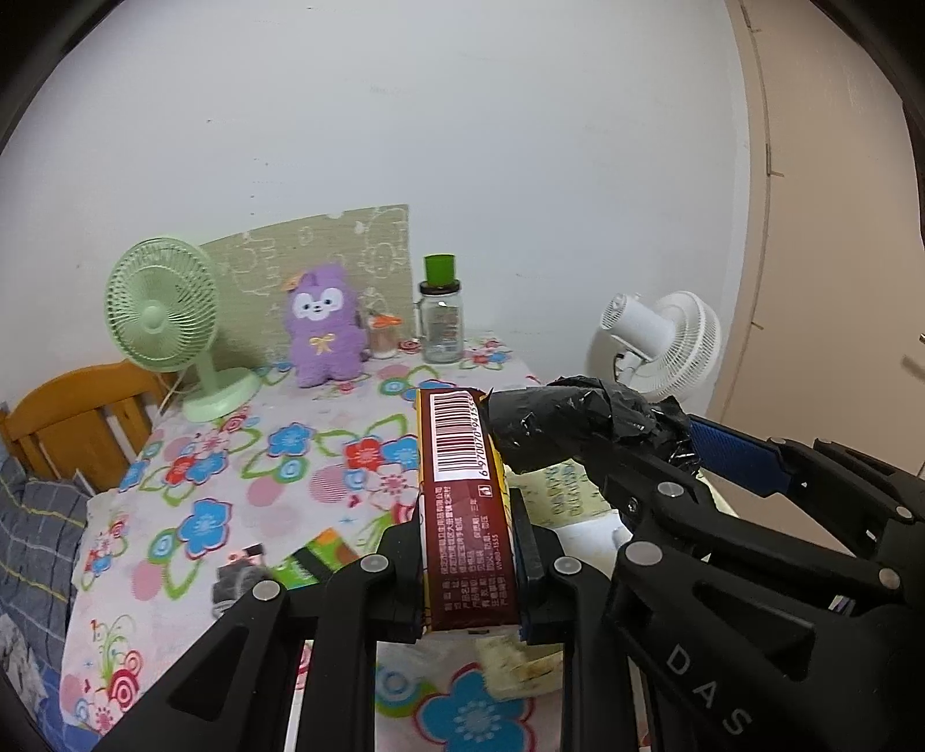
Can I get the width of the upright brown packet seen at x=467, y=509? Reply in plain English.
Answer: The true width of the upright brown packet seen at x=467, y=509 is 20 mm.
